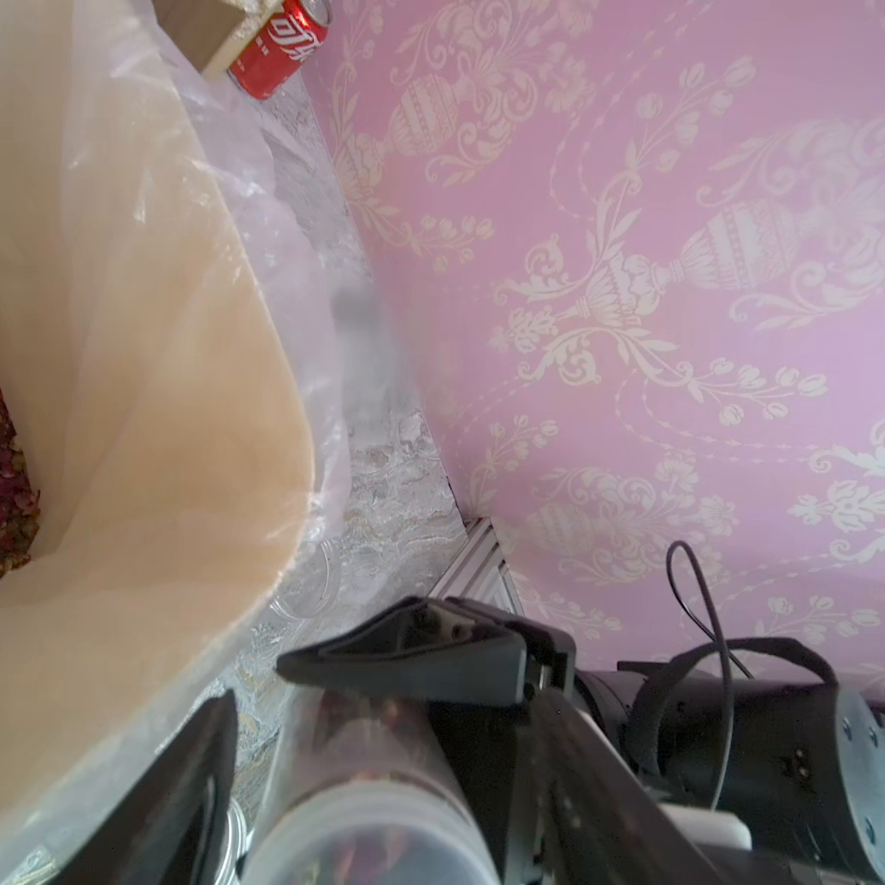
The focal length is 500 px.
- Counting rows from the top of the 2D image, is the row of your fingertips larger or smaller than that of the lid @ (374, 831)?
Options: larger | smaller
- smaller
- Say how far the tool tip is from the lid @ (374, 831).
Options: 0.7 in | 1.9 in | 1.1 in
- 0.7 in
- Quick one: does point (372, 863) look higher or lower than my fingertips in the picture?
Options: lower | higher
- lower
